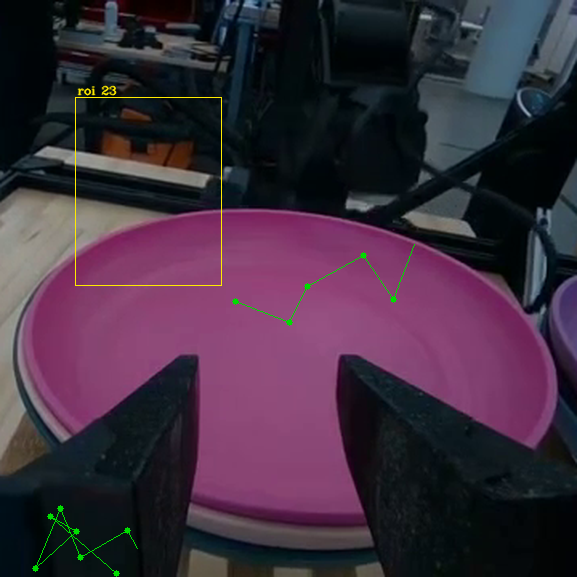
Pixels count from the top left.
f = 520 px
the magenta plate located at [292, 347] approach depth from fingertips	5 inches
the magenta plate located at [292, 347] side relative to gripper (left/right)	right
